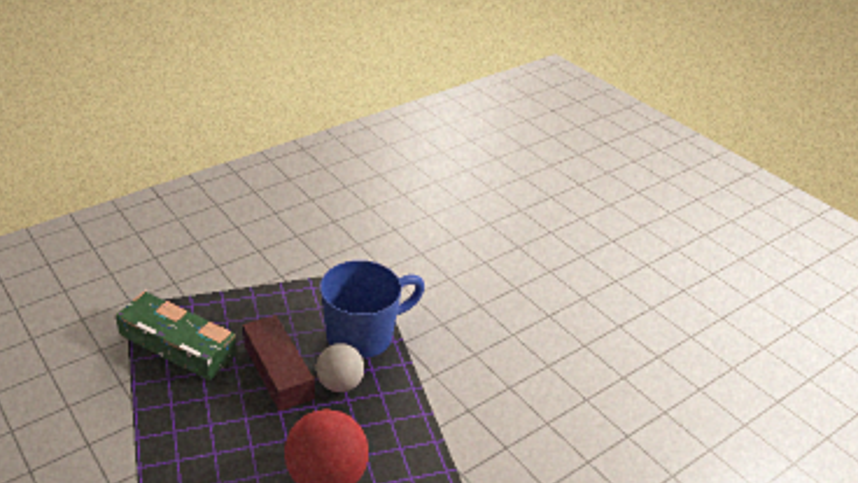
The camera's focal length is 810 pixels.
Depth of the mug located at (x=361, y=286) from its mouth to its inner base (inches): 2.2
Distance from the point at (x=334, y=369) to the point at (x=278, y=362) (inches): 2.1
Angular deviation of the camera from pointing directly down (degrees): 51
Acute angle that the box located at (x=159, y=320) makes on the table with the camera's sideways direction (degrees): 27
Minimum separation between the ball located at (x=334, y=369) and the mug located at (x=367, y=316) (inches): 0.4
